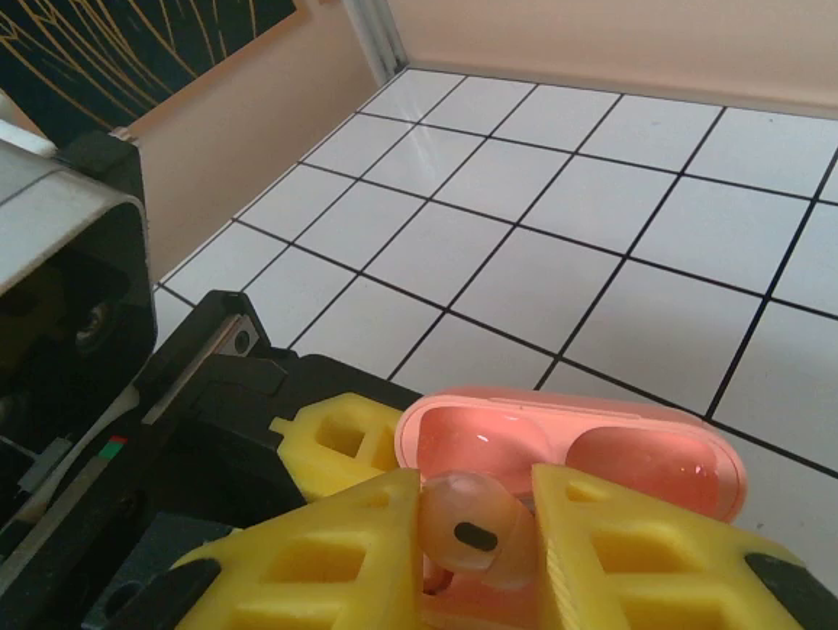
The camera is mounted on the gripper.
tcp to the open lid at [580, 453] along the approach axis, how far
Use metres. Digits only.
0.010
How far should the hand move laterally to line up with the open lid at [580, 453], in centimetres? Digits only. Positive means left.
-1.9
